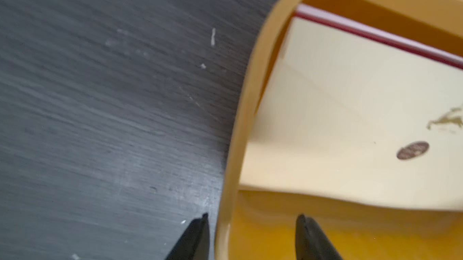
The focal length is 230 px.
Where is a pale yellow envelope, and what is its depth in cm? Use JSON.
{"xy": [358, 126], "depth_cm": 13.1}
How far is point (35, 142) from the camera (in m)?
0.128
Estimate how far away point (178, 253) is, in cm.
7.3
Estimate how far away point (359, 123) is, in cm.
13.0
